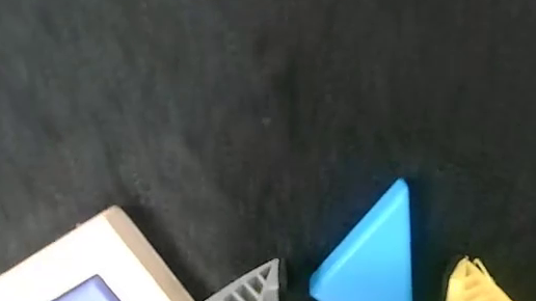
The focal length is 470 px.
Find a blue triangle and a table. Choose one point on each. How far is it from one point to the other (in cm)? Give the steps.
Blue triangle: at (378, 277), depth: about 11.0 cm
Table: at (300, 63), depth: about 10.0 cm
Difference in the image plane: about 5.0 cm
Depth difference = 11.0 - 10.0 = 1.0 cm
Total distance = sqrt(difference in the image plane^2 + depth difference^2) = sqrt(5.0^2 + 1.0^2) = 5.1 cm
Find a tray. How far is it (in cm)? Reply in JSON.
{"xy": [130, 239], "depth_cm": 11.0}
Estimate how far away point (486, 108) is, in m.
0.10
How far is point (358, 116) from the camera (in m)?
0.10
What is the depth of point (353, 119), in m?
0.10
